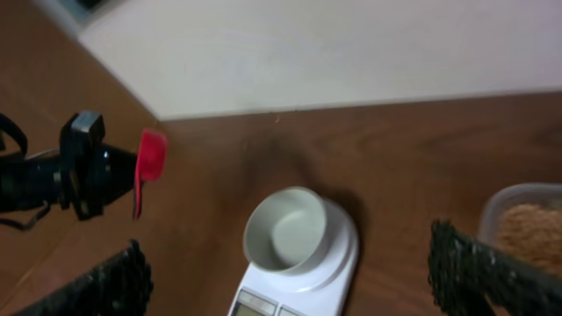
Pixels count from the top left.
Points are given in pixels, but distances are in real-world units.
Q1. need distance the point at (104, 91) to the point at (36, 241)
A1. Approximately 0.475 m.

Q2. i need the depth for the point at (244, 104)
A2. Approximately 0.752 m.

Q3. Can you tell if the point at (435, 190) is more than 0.7 m away from the camera?
A3. Nope.

Q4. what depth is the point at (36, 241) at
A4. Approximately 0.786 m.

Q5. Work out whether the point at (457, 137) or the point at (104, 91) is the more distant one.
A5. The point at (104, 91).

